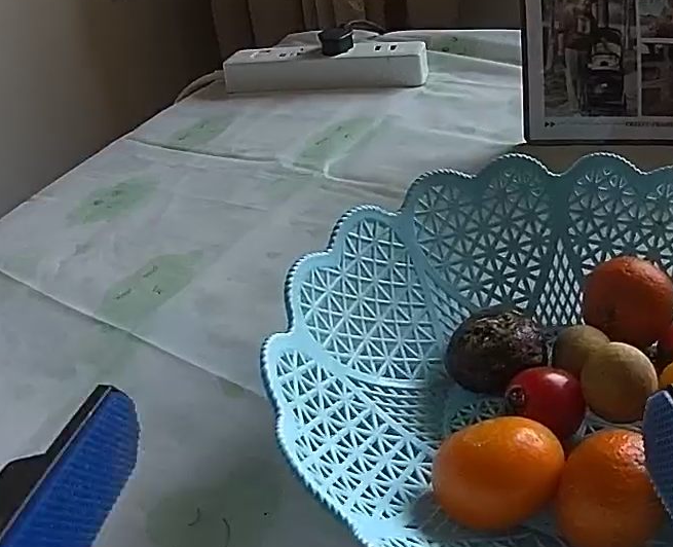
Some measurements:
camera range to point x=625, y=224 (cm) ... 26
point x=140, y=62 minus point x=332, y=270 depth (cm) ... 59
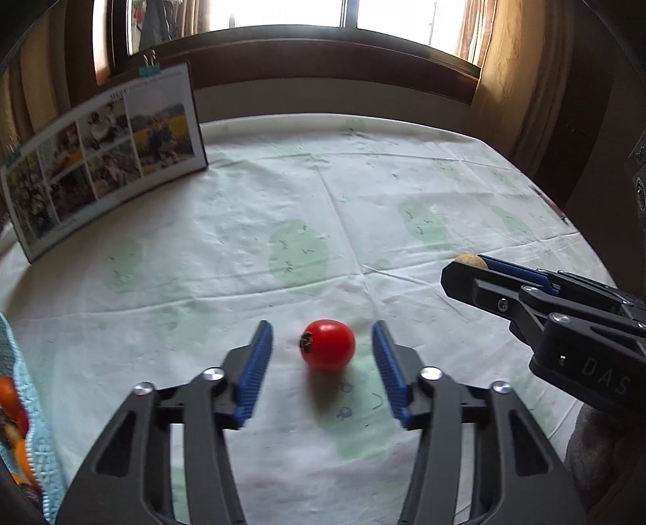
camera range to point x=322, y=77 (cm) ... 51
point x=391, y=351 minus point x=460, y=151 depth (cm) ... -28
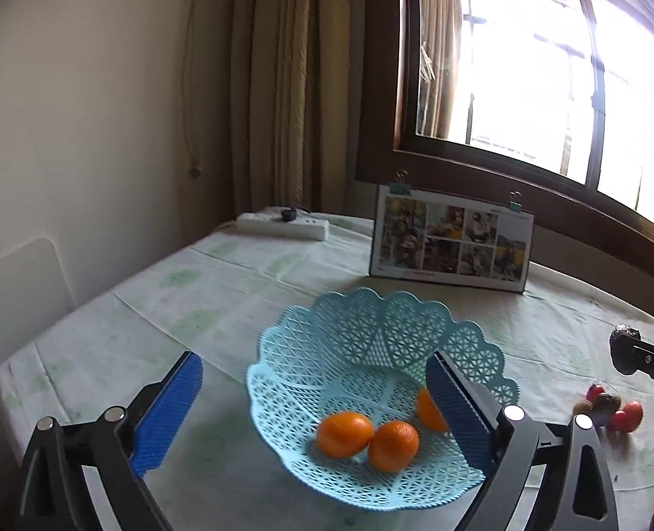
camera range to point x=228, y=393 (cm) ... 22
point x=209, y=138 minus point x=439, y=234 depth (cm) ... 34
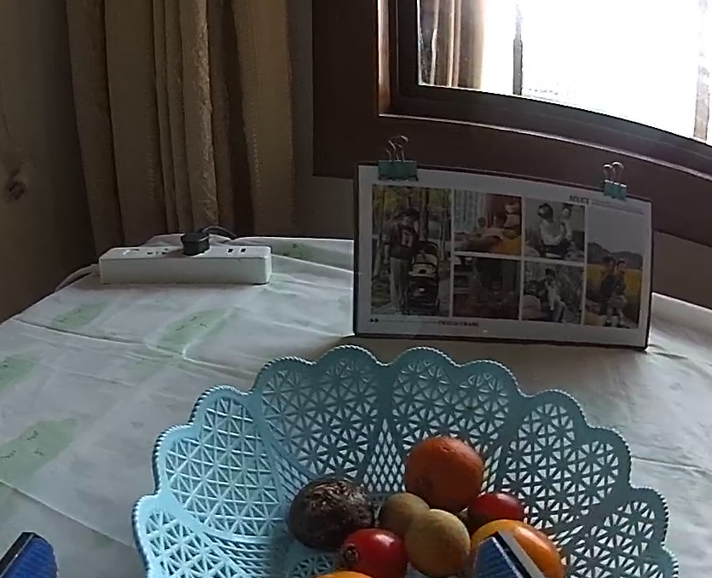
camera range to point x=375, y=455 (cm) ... 27
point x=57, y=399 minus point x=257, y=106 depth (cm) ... -48
